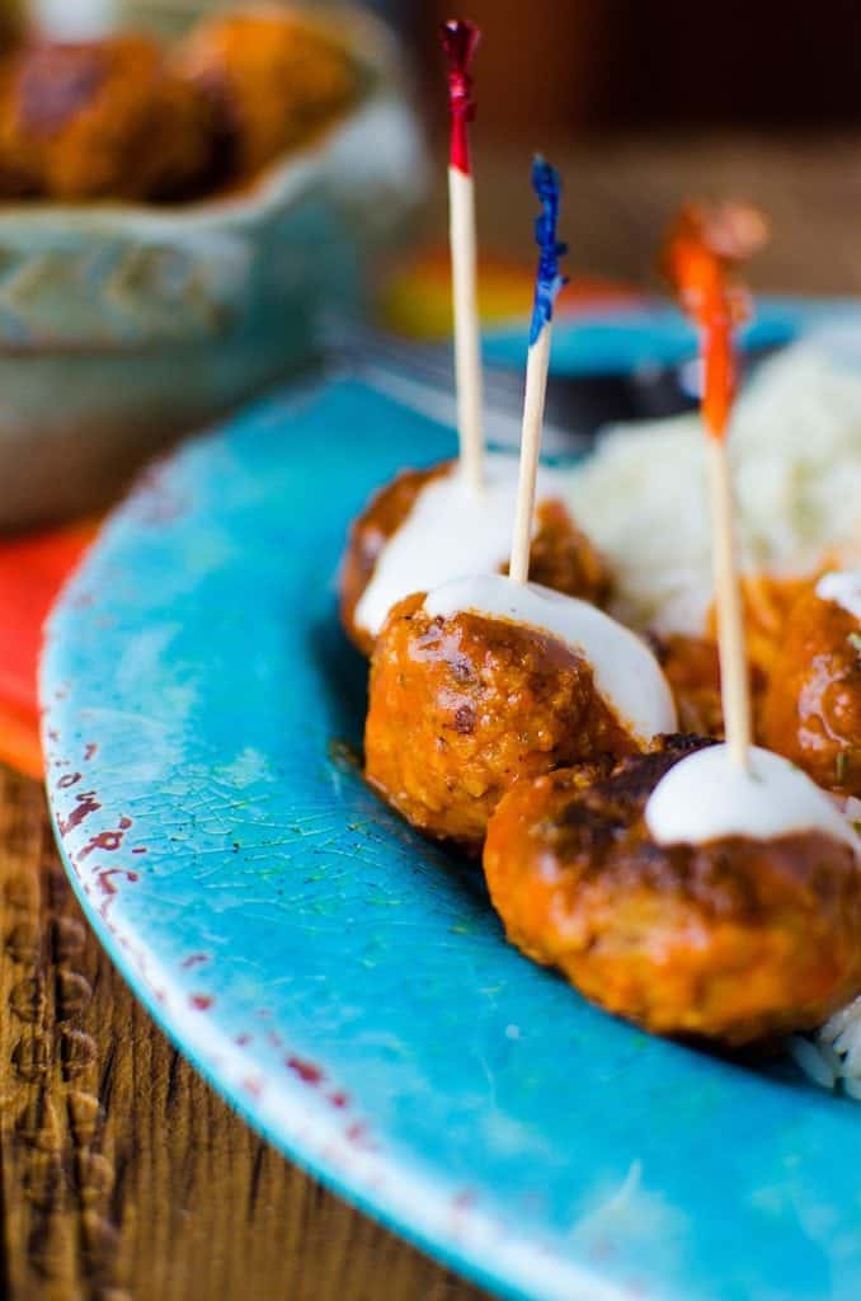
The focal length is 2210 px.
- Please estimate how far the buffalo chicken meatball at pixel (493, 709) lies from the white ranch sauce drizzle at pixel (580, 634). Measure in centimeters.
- 1.7 centimeters
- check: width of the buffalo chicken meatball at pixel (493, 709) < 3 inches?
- yes
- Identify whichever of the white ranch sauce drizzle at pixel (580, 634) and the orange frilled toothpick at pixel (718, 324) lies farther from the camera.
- the white ranch sauce drizzle
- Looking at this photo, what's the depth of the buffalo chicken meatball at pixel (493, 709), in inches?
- 10.7 inches
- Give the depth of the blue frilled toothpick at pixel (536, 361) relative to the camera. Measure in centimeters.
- 27.2 centimeters
